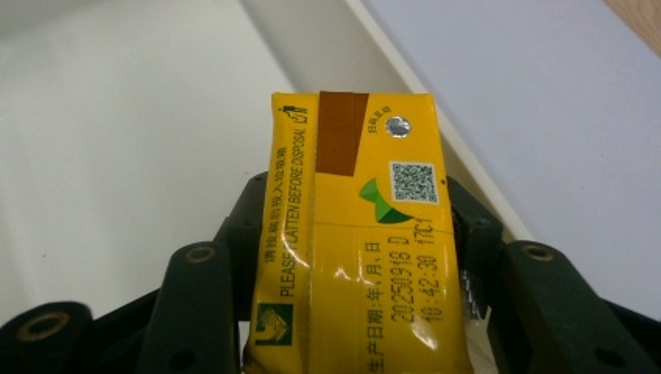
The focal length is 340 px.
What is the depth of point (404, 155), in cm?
8.4
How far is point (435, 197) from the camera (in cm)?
8.0
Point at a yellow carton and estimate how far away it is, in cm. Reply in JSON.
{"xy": [356, 304], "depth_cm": 7.0}
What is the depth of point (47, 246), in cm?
17.3
